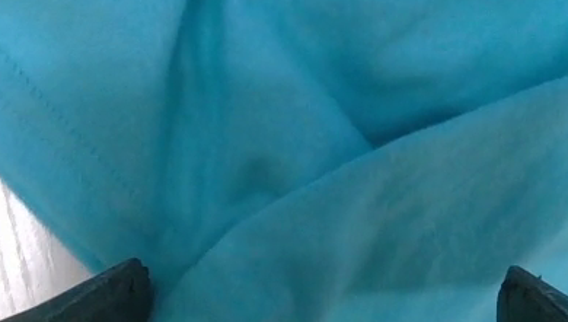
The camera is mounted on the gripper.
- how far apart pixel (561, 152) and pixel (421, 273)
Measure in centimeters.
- approximately 4.6 cm
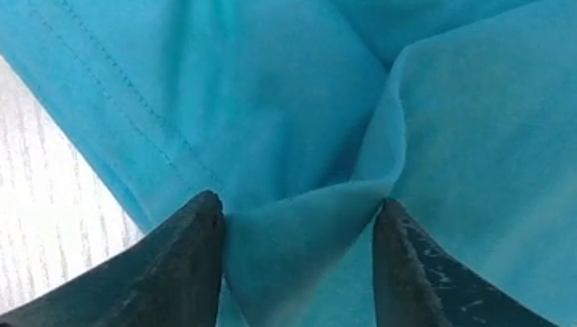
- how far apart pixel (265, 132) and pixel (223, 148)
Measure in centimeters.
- approximately 1.1 cm
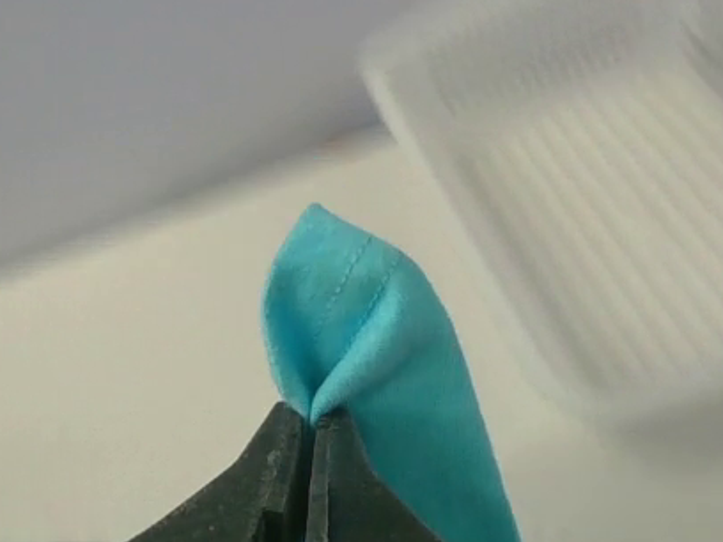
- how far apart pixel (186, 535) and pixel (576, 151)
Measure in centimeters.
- approximately 57.2 cm
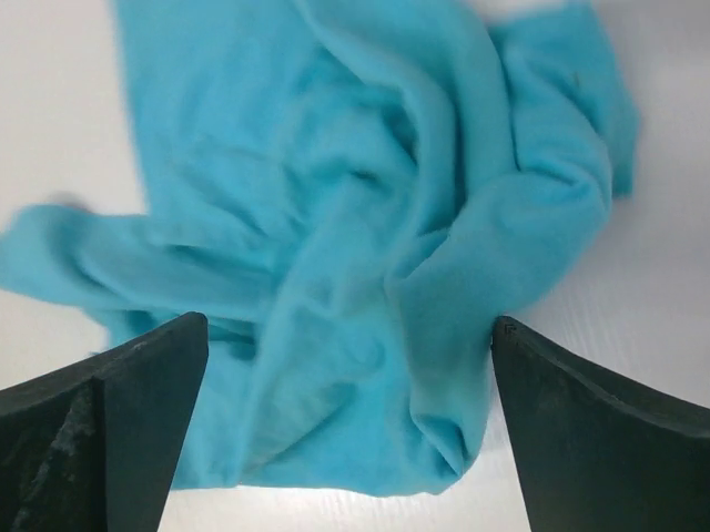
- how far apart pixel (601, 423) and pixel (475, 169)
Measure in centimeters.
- approximately 14.0 cm
